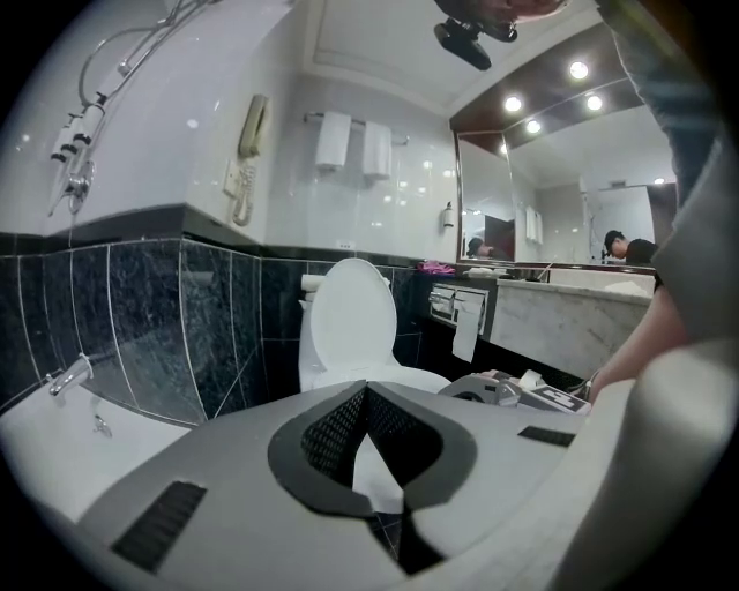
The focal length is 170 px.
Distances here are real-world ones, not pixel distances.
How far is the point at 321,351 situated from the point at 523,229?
1.450 metres

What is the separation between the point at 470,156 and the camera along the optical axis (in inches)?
40.04

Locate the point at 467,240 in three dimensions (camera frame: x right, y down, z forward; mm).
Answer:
(681, -367, 1084)

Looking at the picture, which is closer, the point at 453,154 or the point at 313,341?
the point at 313,341

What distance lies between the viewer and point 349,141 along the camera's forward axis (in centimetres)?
79.2

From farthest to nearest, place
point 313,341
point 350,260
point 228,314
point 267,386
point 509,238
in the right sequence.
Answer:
point 509,238
point 267,386
point 350,260
point 313,341
point 228,314

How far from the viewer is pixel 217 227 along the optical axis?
33.4 cm

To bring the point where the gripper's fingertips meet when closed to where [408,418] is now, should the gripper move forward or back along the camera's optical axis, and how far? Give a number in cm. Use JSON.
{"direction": "back", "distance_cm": 4.2}

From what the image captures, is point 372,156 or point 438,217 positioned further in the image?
point 438,217

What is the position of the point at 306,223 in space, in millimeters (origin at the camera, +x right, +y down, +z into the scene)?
(-303, -347, 797)

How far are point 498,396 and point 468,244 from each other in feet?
3.858

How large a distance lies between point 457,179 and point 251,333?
1.555 m

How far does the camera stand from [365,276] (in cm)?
72.6

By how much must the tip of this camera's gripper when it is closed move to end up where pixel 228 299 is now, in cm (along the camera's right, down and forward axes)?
(-41.5, -3.7, 31.8)

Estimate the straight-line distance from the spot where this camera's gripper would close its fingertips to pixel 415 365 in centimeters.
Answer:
114.3

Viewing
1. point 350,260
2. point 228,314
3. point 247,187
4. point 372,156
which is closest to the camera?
point 247,187

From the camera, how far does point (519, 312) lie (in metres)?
0.441

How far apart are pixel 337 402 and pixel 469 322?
2.221 feet

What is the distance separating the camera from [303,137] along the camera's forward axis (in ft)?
2.342

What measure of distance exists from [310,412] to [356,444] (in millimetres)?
46

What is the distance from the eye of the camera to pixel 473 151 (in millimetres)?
1017

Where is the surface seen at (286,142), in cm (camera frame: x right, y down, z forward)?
(-42.6, -79.5, 69.3)

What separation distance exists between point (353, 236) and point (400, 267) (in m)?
0.316

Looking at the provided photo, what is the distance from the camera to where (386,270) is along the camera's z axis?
3.168 ft

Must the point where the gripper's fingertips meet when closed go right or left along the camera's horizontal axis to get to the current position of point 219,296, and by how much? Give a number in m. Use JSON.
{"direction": "left", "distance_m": 0.396}

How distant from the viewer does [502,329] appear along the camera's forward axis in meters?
0.492

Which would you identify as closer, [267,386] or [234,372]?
[234,372]
